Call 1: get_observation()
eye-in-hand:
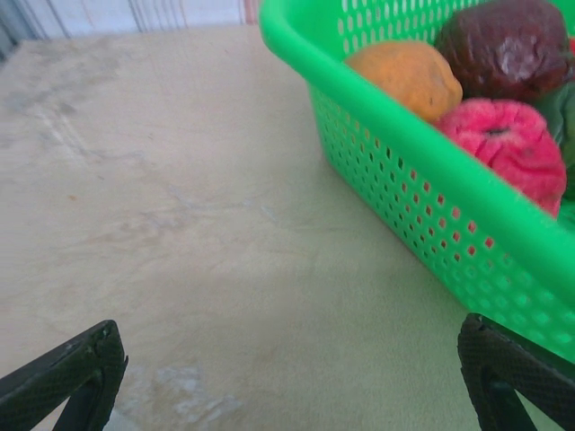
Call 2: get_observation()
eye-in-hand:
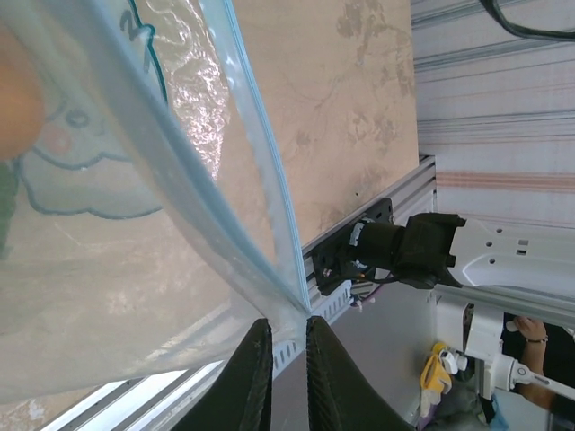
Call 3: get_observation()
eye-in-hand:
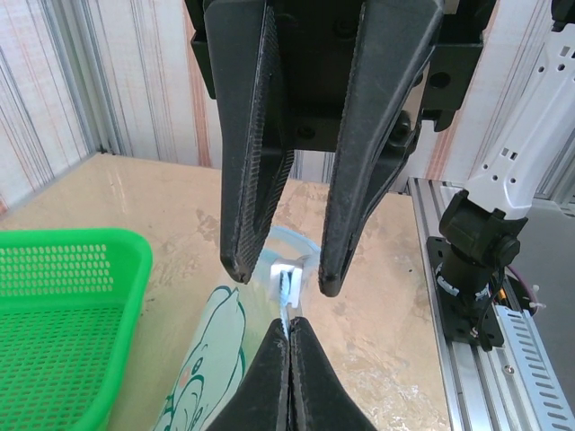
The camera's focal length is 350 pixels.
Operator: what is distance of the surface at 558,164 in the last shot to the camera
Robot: I'd estimate 0.679 meters.
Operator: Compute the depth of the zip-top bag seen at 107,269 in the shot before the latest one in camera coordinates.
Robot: Around 0.255 meters.
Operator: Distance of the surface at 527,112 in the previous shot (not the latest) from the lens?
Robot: The camera is 0.575 meters from the surface at 527,112 in the previous shot (not the latest).
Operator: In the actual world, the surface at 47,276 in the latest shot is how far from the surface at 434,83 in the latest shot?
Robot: ~0.491 meters
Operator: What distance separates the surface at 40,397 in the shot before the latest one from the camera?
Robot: 0.232 meters or so.
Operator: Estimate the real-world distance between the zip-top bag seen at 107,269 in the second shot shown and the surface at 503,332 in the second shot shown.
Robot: Roughly 0.816 meters.
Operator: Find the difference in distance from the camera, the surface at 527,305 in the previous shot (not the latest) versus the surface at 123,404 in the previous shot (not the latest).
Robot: Looks like 0.416 meters.
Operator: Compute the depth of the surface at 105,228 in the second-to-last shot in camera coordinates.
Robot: Estimated at 0.251 meters.
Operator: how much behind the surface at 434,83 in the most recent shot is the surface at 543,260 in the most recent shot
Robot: Roughly 0.438 meters farther from the camera.
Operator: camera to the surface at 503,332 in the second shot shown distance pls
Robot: Roughly 0.754 meters.
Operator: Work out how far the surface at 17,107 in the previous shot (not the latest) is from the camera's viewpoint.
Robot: Looks like 0.206 meters.
